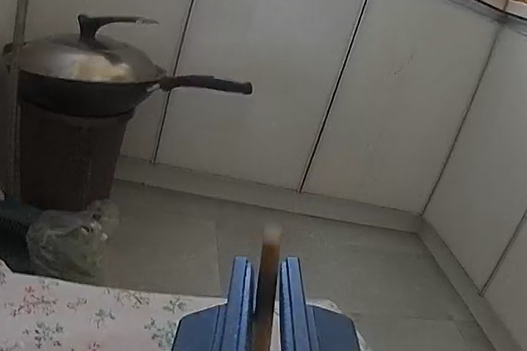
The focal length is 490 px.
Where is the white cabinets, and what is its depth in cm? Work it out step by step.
Pixel: (288, 56)
Opposite edges: (187, 34), (335, 82)
Size in the image = sqrt((335 - 187)^2 + (82 - 34)^2) = 156 px
Real size ≈ 38.7 cm
Distance from the camera = focal length * real size / size in the image = 490 * 38.7 / 156 = 121.6 cm
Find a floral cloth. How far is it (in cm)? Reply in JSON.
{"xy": [19, 332], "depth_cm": 41.8}
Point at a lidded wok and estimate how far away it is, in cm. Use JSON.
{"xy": [91, 69], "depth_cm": 83.5}
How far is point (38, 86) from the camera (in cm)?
80.3
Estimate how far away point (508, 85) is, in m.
1.150
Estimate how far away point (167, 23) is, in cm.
109.5
